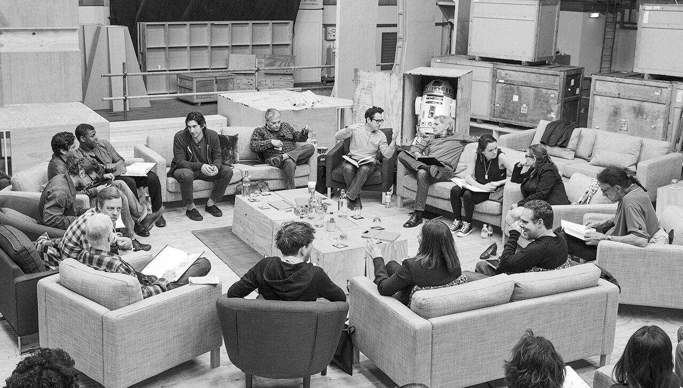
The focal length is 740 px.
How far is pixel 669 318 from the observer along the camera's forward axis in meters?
5.45

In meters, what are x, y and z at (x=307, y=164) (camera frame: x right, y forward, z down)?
(-0.37, 8.12, -0.32)

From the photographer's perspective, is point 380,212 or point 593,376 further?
point 380,212

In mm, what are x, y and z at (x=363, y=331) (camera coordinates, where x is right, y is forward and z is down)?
(127, 4387, 811)

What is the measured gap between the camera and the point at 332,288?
4121mm

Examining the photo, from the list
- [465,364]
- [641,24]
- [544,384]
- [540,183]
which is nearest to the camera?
[544,384]

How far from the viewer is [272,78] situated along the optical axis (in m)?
13.5

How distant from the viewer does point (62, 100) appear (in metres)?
9.59

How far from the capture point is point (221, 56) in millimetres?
13906

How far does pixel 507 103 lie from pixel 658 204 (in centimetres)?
405

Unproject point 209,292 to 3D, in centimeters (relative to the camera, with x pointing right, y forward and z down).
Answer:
(-76, 429, 57)

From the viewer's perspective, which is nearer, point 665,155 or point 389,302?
point 389,302

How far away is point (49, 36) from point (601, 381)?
8086 mm

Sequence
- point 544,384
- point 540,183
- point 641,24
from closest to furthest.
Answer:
point 544,384, point 540,183, point 641,24

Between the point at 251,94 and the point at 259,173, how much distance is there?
2674 mm

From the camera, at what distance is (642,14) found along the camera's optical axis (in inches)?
372

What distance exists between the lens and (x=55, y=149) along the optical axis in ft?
20.6

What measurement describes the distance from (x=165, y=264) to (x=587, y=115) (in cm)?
818

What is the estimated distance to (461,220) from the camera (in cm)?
720

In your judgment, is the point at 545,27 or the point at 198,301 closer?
the point at 198,301

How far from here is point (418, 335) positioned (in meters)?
3.88

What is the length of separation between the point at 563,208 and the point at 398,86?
163 inches

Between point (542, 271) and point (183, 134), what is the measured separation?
4246 millimetres
